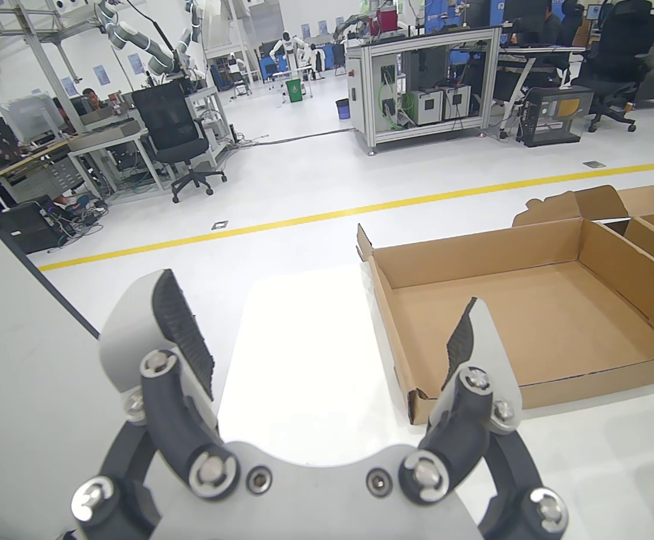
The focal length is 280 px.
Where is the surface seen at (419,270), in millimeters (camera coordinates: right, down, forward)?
(138, 0, 425)

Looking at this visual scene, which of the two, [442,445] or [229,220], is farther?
[229,220]

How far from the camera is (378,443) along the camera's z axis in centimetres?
26.9

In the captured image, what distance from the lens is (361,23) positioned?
3703 mm

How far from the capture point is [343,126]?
13.262ft

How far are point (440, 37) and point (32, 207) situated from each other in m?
4.037

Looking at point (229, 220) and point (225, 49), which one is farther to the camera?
point (225, 49)

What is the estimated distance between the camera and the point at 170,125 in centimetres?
284.4

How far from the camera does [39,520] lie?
1.112ft

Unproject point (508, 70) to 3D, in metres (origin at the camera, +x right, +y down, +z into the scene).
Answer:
(1.808, -1.983, 2.789)

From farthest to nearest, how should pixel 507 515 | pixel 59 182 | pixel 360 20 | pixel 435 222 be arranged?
pixel 360 20
pixel 59 182
pixel 435 222
pixel 507 515

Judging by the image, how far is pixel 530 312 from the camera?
14.19 inches

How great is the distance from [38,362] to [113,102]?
4.571 m

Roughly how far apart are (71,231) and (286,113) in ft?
12.578

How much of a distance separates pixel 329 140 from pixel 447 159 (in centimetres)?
163.7

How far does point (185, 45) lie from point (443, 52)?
11.460 ft

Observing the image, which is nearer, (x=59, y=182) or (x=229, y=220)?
(x=229, y=220)

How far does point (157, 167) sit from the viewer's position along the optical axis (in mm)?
3413

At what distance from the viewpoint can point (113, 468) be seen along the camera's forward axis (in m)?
0.067

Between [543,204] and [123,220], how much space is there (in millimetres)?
3341

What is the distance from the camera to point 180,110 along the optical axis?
2.857 metres

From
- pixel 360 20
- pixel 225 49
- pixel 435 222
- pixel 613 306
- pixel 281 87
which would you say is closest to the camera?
pixel 613 306

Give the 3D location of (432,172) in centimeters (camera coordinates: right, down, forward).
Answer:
(91.1, -84.1, 248.0)
